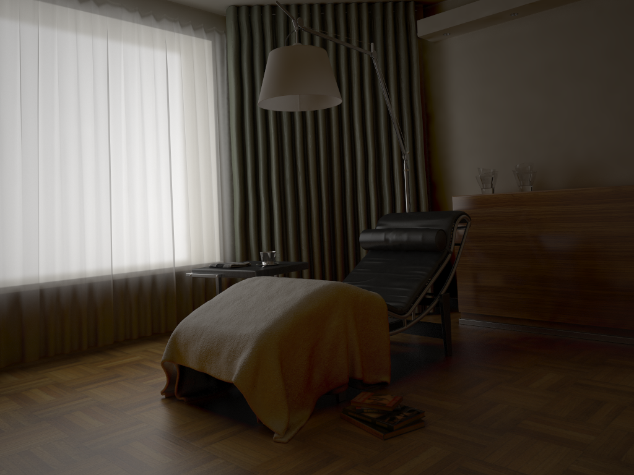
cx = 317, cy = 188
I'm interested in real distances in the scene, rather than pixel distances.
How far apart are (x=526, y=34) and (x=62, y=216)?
11.1 feet

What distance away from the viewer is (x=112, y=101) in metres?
3.67

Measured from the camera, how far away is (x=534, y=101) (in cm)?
389

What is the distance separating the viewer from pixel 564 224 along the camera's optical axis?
3.32 m

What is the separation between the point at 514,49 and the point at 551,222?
1375mm

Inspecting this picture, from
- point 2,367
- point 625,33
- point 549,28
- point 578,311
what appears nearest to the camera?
point 2,367

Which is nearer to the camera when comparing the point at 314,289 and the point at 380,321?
the point at 314,289

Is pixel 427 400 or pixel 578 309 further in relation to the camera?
pixel 578 309

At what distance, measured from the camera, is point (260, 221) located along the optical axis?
429 centimetres

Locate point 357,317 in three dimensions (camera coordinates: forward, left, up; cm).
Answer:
(249, -18, -59)

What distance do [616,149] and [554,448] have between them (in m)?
2.32

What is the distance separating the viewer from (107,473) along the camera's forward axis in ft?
5.91

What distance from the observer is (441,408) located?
7.36 ft

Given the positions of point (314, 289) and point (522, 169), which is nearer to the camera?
point (314, 289)

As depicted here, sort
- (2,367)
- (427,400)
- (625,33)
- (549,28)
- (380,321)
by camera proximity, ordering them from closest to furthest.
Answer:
(427,400)
(380,321)
(2,367)
(625,33)
(549,28)

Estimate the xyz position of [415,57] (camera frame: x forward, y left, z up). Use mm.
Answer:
(4330, -777, 1039)

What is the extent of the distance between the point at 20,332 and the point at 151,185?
1.23 metres

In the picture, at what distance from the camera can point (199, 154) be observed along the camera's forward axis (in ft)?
13.5

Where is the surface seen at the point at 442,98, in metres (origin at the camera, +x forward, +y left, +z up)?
(4.41, -1.01, 0.73)

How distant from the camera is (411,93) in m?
4.35

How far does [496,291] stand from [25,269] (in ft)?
9.61

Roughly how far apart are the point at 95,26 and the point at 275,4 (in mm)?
1372

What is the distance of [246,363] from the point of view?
2064 millimetres
